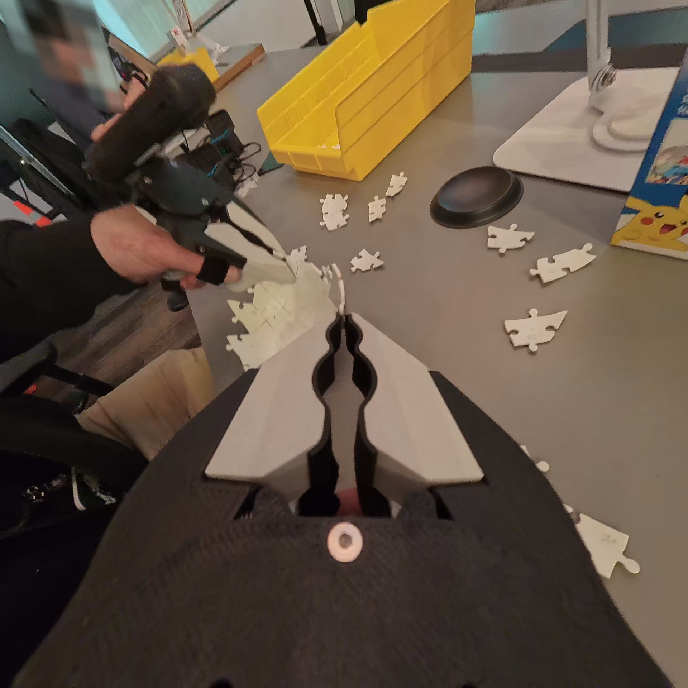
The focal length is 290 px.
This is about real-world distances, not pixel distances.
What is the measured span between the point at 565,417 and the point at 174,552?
0.705ft

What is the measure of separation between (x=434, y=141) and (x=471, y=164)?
0.095 m

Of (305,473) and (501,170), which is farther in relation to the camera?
(501,170)

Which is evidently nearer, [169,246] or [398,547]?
[398,547]

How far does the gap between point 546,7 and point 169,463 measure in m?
0.786

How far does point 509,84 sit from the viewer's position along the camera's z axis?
0.399 metres

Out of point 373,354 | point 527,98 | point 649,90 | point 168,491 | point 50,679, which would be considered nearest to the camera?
point 50,679

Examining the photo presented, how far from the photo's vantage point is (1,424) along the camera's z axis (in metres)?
0.226

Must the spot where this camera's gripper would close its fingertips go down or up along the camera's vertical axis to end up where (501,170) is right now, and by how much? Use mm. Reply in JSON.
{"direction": "up", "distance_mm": 166}

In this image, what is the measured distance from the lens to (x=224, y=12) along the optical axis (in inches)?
136.85

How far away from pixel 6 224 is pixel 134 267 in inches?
3.86

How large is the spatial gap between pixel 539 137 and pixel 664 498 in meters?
0.351

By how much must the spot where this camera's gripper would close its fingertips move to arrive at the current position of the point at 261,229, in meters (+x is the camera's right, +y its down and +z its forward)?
(-0.084, -0.101, 0.140)

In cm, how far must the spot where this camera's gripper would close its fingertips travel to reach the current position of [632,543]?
18.4

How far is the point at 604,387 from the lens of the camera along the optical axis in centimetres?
18.2

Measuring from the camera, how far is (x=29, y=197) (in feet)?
8.796

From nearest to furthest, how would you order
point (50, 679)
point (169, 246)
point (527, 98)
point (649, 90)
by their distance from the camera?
1. point (50, 679)
2. point (169, 246)
3. point (649, 90)
4. point (527, 98)

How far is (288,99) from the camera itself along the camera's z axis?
486 millimetres

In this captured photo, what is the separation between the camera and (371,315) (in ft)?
0.948

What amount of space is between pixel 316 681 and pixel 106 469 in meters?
0.322

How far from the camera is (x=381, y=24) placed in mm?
499

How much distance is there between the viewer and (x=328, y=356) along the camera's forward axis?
10.2 centimetres

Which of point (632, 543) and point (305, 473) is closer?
point (305, 473)

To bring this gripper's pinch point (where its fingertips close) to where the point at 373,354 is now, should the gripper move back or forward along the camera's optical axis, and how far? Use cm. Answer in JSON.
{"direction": "back", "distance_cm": 5.0}

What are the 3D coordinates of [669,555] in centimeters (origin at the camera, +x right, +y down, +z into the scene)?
(15.6, 10.1, 13.8)

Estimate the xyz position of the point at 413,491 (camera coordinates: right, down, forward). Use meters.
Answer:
(0.016, 0.033, 0.065)

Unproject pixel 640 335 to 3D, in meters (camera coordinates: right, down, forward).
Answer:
(0.193, -0.005, 0.188)
